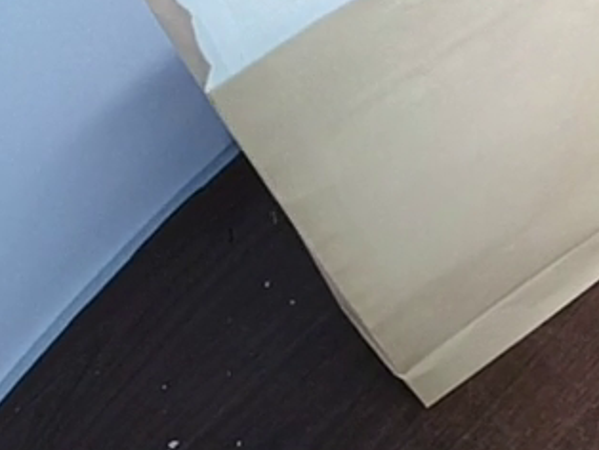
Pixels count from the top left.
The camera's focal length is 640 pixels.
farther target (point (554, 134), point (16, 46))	point (16, 46)
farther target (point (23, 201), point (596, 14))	point (23, 201)
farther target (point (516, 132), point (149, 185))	point (149, 185)
